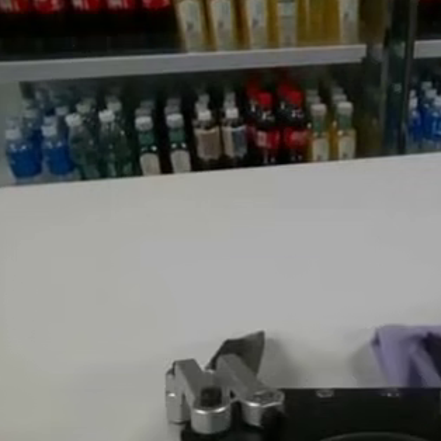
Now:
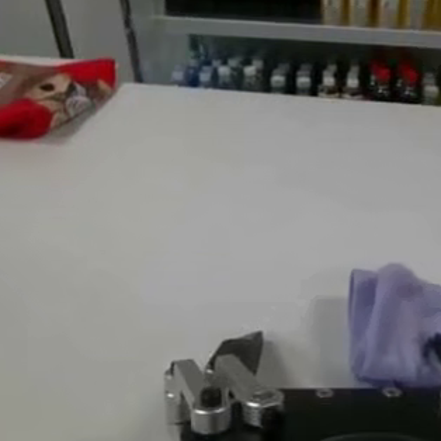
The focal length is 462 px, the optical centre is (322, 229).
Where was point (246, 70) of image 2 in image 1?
[102, 116]
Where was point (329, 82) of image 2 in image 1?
[204, 116]
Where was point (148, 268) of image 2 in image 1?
out of view
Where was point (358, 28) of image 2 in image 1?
[227, 52]
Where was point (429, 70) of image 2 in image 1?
[310, 87]
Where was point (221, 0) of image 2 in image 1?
[52, 36]
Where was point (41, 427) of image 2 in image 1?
out of view
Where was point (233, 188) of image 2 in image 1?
[136, 398]
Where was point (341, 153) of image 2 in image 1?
[290, 271]
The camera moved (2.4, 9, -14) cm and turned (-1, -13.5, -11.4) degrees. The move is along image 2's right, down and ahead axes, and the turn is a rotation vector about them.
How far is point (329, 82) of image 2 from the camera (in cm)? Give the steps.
Same point in image 1: (204, 116)
Lens distortion: small
Without the rotation = (204, 116) rotated by (1, 13.5, 11.4) degrees = (339, 100)
Disparity in y = 100 - 82 = 18 px
Pixels from centre = 100 - 229 = -129 px
Depth = (focal length * move down - pixels from centre * move ahead) / disparity = (462 * 9 - (-129) * (-14)) / 18 = (4158 - 1806) / 18 = 2352 / 18 = 130.7 cm
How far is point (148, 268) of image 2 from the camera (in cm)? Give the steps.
Same point in image 1: out of view, so can't triangulate
Estimated depth ≈ 28.0 cm
